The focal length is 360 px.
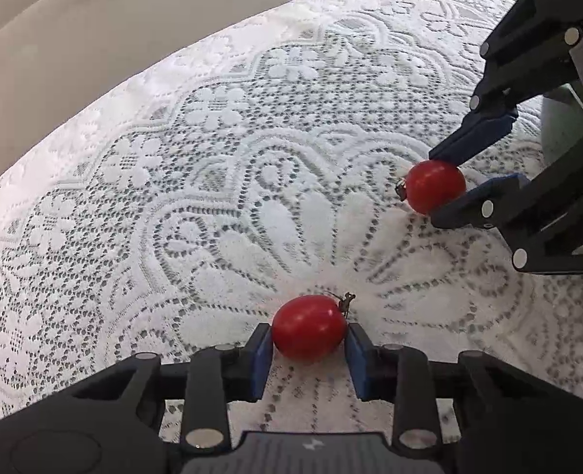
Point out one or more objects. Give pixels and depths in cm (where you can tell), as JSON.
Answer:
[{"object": "pale rounded container", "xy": [560, 134], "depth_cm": 15.2}, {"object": "beige sofa", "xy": [66, 27], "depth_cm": 37.6}, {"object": "white lace tablecloth", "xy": [212, 174]}]

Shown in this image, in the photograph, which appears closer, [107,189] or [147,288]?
[147,288]

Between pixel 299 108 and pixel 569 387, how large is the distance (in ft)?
0.803

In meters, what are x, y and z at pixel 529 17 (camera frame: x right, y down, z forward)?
(0.095, -0.091, 0.105)

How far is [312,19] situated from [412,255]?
0.258 meters

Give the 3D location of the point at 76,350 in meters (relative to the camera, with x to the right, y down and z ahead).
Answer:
(-0.125, 0.064, 0.178)

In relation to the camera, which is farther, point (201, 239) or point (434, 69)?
point (434, 69)

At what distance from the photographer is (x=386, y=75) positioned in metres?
0.257

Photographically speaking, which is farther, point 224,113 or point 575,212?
point 224,113

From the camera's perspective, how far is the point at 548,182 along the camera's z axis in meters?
0.097

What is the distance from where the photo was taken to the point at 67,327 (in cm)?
18.5

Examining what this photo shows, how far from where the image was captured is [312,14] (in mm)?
315

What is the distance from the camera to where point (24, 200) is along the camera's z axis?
239 mm

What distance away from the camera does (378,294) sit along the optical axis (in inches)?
6.95

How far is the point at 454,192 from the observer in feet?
0.542

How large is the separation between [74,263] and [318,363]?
0.164 meters

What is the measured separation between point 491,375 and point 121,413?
3.67 inches

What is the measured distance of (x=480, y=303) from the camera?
6.59 inches
